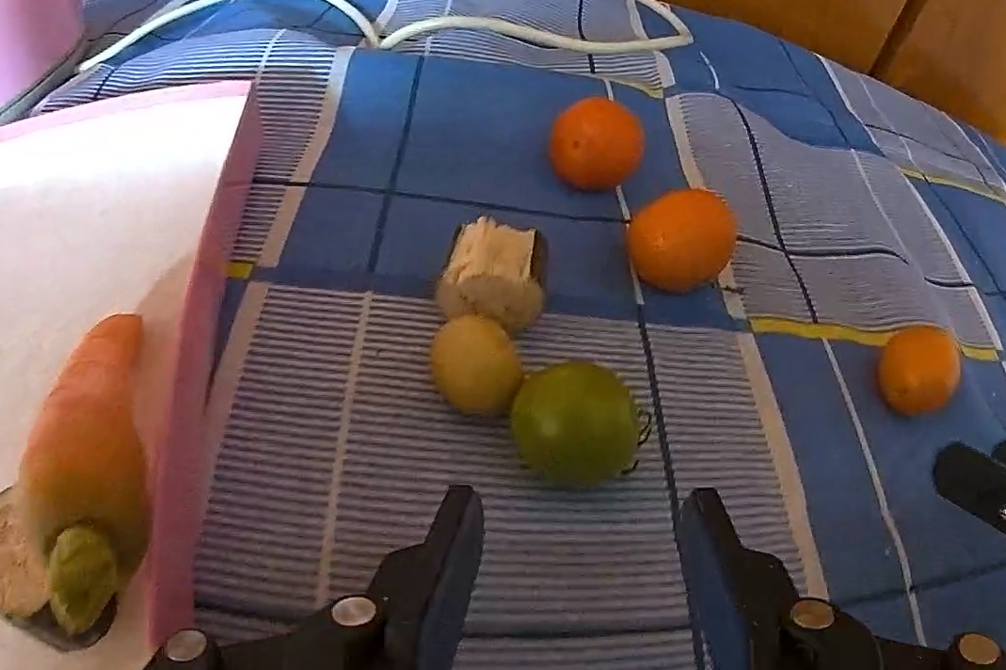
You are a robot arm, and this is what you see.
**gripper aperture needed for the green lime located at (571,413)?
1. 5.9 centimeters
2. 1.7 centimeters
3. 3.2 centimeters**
3. 3.2 centimeters

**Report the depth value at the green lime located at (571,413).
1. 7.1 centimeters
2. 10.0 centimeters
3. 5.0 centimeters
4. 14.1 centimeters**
4. 14.1 centimeters

